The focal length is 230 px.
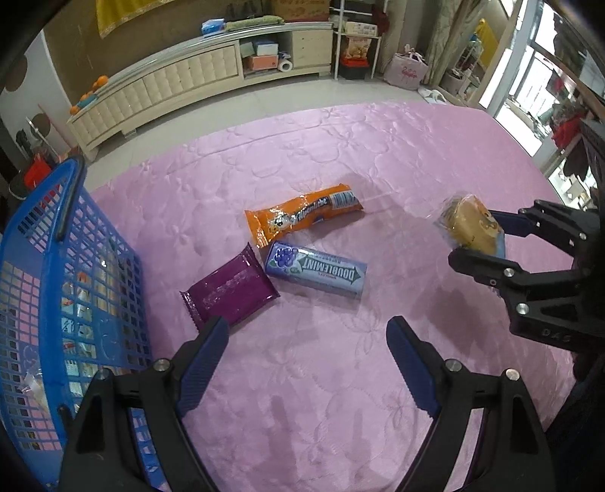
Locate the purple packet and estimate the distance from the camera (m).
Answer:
[230, 293], 0.187 m

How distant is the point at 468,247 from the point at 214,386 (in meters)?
0.223

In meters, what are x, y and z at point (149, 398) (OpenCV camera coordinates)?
(-0.050, 0.046, 0.051)

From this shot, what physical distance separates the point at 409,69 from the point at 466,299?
163.9cm

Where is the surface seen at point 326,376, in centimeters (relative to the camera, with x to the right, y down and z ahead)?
(1.8, 9.8, 16.6)

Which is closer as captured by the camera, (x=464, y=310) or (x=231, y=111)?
(x=464, y=310)

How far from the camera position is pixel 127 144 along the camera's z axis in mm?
965

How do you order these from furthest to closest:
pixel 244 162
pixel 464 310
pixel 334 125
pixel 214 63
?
1. pixel 214 63
2. pixel 334 125
3. pixel 244 162
4. pixel 464 310

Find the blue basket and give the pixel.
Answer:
(45, 287)

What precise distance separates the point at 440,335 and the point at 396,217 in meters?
0.128

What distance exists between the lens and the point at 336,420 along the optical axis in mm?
148

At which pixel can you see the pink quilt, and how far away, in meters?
(340,397), 0.158 meters

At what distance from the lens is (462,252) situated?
0.447ft

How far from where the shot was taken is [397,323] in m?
0.100

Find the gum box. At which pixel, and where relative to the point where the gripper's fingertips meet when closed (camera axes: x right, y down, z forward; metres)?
(315, 271), offset (0.009, -0.021, 0.056)

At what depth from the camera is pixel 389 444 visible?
0.135 meters

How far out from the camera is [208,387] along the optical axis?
157mm

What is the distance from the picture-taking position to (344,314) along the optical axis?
0.188m

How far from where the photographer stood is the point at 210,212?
0.753ft

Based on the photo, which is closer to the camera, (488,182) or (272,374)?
(272,374)

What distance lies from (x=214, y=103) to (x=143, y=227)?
1239mm

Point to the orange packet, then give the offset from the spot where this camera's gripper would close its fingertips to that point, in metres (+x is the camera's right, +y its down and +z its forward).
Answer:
(302,219), offset (-0.002, -0.065, 0.075)
